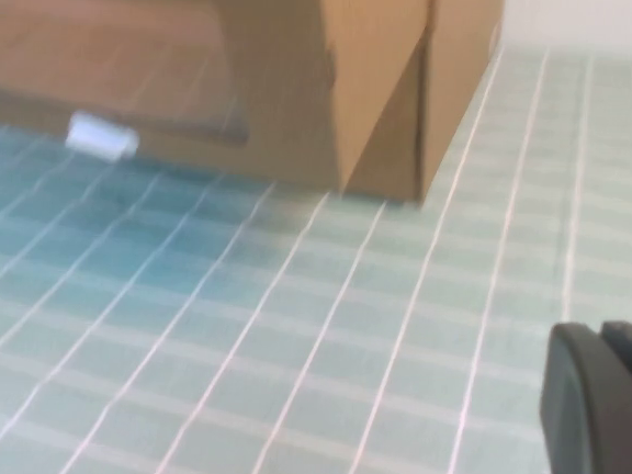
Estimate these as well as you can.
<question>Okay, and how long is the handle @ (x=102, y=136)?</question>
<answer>1.5 inches</answer>
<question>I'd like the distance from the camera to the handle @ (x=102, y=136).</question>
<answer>13.5 inches</answer>
